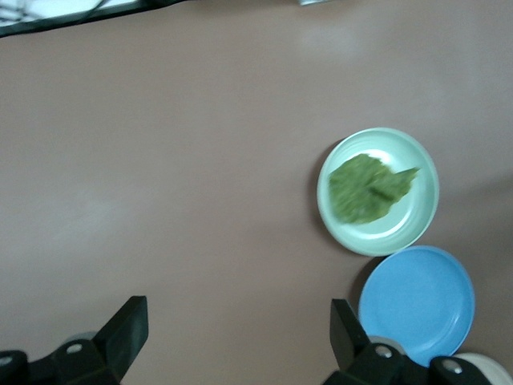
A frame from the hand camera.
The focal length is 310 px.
[request] lateral offset of the lettuce at (367, 187) from the gripper fingers (centimeters)? Answer can't see it if you can't see it.
[reply] That's 18.5 centimetres right.
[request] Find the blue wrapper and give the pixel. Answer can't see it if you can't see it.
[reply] can't see it
